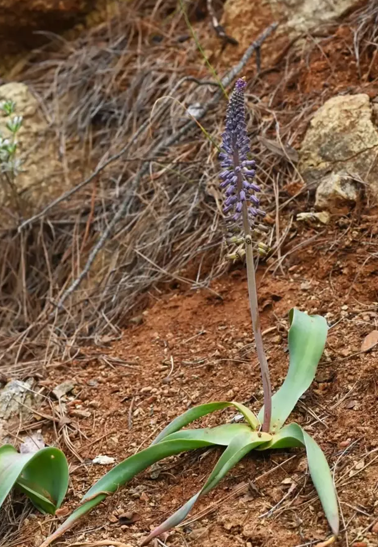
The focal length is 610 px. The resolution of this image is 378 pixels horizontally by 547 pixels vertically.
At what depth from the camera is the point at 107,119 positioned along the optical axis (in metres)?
4.25

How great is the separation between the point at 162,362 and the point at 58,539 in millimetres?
890

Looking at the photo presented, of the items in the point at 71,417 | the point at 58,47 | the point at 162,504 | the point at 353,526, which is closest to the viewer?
the point at 353,526

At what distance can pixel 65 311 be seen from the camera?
328cm

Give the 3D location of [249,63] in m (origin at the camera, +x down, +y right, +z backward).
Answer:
(-1.33, 0.38, -3.83)

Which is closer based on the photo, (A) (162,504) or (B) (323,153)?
(A) (162,504)

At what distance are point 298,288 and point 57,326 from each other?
1299 millimetres

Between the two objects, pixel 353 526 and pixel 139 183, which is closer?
pixel 353 526

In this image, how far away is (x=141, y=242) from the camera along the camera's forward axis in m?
3.34

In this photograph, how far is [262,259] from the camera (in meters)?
2.92

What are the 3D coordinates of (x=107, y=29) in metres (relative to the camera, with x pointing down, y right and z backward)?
(-1.89, -0.63, -4.67)

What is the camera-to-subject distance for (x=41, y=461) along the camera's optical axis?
84.6 inches

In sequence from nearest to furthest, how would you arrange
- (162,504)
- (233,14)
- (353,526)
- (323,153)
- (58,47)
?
1. (353,526)
2. (162,504)
3. (323,153)
4. (233,14)
5. (58,47)

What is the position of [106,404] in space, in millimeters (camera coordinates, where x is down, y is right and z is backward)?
(545, -344, -2530)

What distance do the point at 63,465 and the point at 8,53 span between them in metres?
3.93

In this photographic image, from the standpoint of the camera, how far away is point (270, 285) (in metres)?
2.77

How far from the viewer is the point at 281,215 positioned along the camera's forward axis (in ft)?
9.90

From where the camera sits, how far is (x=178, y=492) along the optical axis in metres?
2.01

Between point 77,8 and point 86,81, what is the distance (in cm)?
81

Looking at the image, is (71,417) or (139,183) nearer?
(71,417)

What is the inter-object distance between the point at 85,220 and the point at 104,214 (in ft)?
0.58

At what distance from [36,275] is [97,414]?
61.9 inches

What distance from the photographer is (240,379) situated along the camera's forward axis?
239 centimetres
